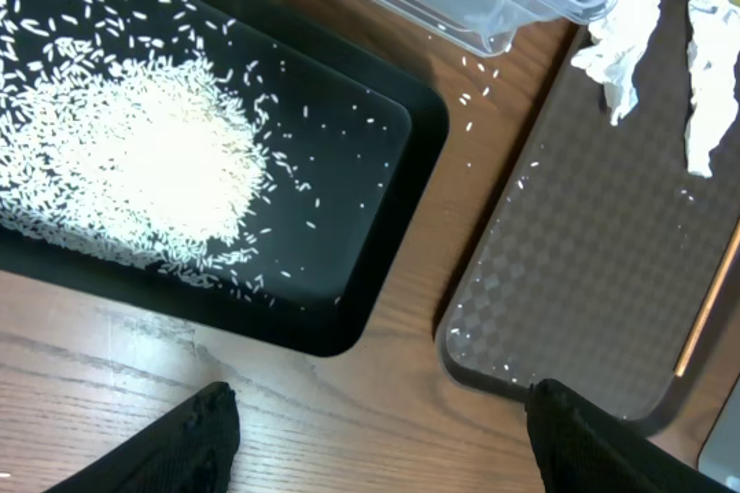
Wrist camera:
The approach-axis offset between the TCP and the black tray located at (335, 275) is 20.9 centimetres.
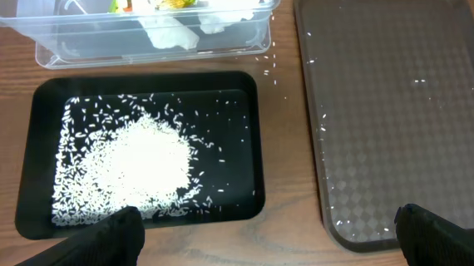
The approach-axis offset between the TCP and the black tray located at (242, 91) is 29.7 centimetres.
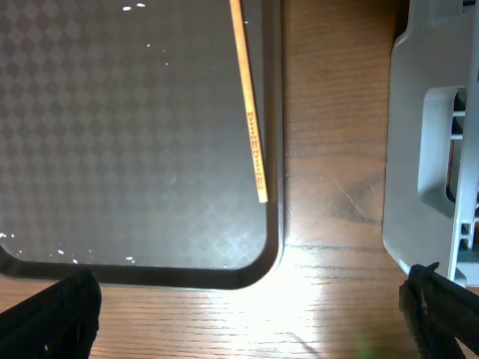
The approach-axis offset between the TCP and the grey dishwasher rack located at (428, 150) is 10.3 centimetres.
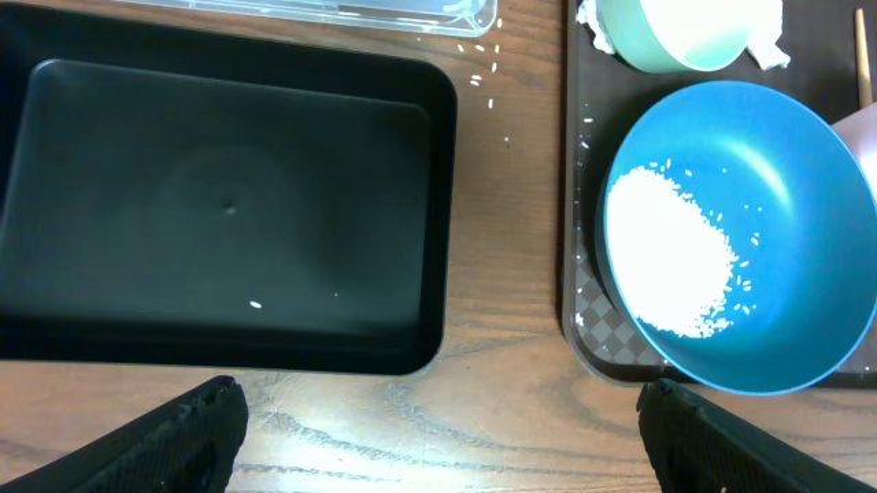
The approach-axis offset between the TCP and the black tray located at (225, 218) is 18.0 centimetres.
